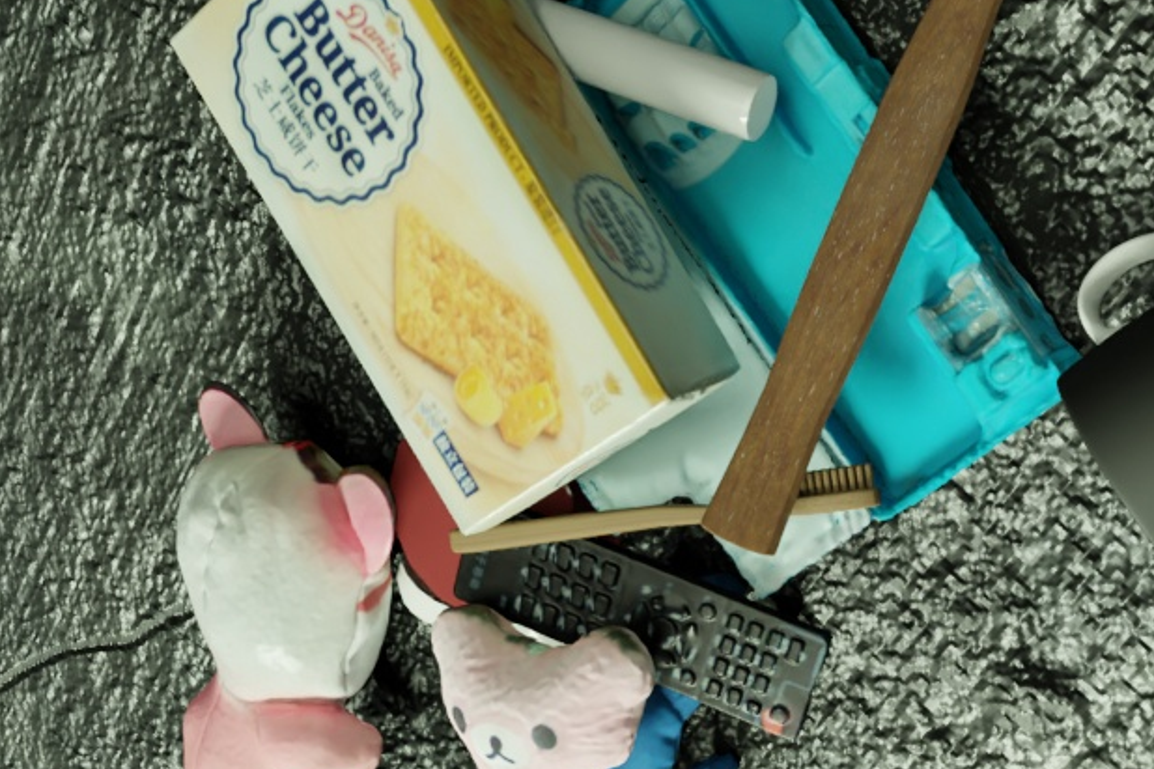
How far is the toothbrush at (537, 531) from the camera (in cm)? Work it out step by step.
Edge pixels: (450, 545), (873, 485)
True size across the view ≈ 15.7 cm
Size in the image = sqrt((873 - 450)^2 + (545 - 485)^2) = 427 px
Focal length ≈ 1710 px
Distance from the camera = focal length * true size / size in the image = 1710 * 15.7 / 427 = 62.9 cm
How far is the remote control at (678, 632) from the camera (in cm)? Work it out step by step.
Edge pixels: (465, 555), (810, 699)
True size across the view ≈ 14.4 cm
Size in the image = sqrt((810 - 465)^2 + (699 - 555)^2) = 374 px
Distance from the camera = focal length * true size / size in the image = 1710 * 14.4 / 374 = 65.8 cm
